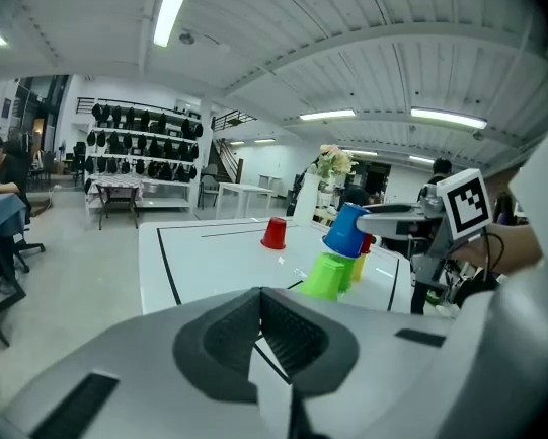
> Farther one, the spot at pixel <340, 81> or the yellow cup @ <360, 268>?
The spot at pixel <340, 81>
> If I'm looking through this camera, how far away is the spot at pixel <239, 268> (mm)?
299 millimeters
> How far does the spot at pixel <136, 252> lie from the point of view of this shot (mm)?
1275 millimeters
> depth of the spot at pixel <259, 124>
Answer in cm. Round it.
447 centimeters
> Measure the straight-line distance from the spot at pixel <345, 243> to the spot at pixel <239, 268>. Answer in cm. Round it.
20 centimeters
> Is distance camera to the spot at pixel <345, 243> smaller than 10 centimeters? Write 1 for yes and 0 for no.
0
